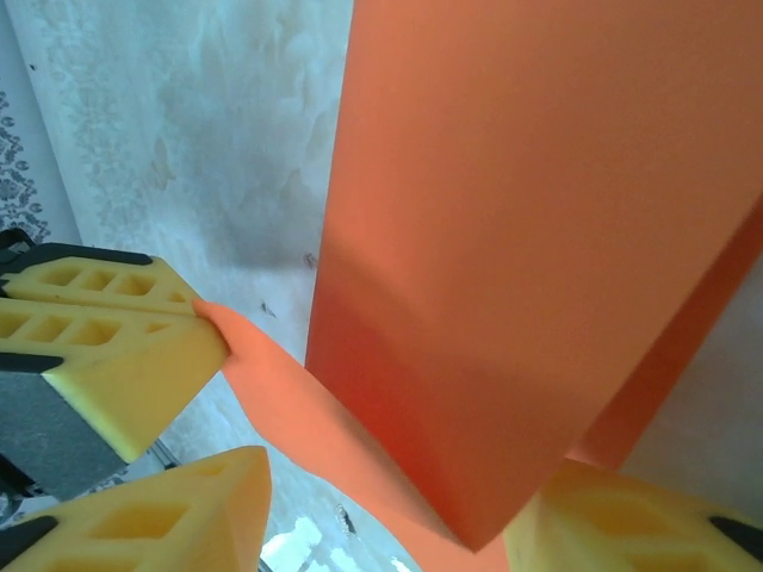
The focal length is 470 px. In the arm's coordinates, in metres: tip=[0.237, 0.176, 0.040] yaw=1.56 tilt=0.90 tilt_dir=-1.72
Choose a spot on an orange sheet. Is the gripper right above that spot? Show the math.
Orange sheet: pixel (546, 173)
Where the gripper would land: (483, 412)
Gap right in the picture ≈ 0.012 m
Gap up in the picture ≈ 0.057 m
Picture right, in the arm's axes = (cos(yaw), sin(yaw)) = (cos(1.56), sin(1.56)) = (0.011, 1.000)
Picture up, in the arm's axes = (-sin(yaw), cos(yaw)) = (-1.000, 0.011)
Move = gap right × picture right + gap up × picture up = 0.012 × (0.011, 1.000) + 0.057 × (-1.000, 0.011) = (-0.057, 0.013) m
Goal = tip + move = (0.237, 0.176) + (-0.057, 0.013) = (0.180, 0.189) m
Distance to move = √((-0.057)² + 0.013²) = 0.058 m
Lined up (within 0.02 m)? 0.058 ≥ 0.02, so no
